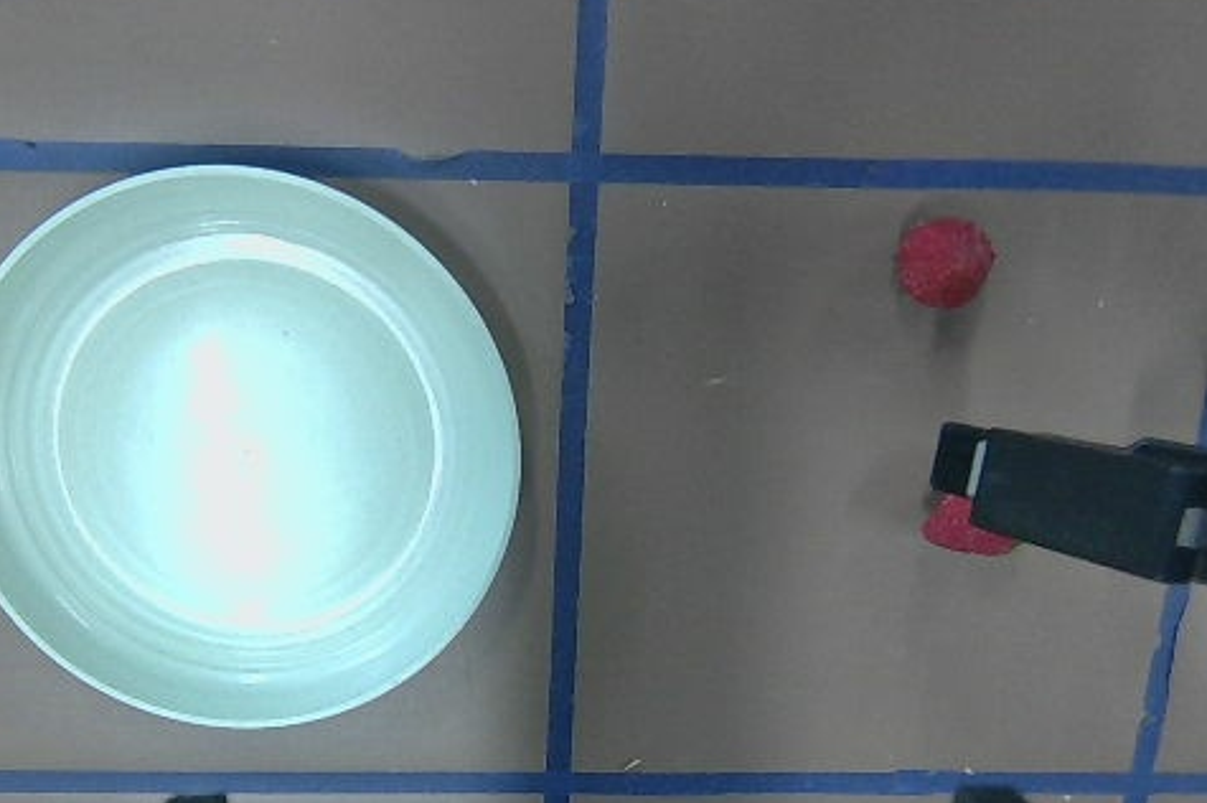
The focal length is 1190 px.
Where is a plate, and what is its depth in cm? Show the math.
Location: (232, 448)
Edge pixels: (231, 168), (231, 725)
Size in the image = 725 - 168 = 557 px
Physical size ~ 19.5 cm
Distance from the camera = focal length * physical size / size in the image = 1190 * 19.5 / 557 = 41.7 cm
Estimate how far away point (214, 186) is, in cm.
38.3
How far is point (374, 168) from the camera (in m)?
0.40
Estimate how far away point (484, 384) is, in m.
0.41
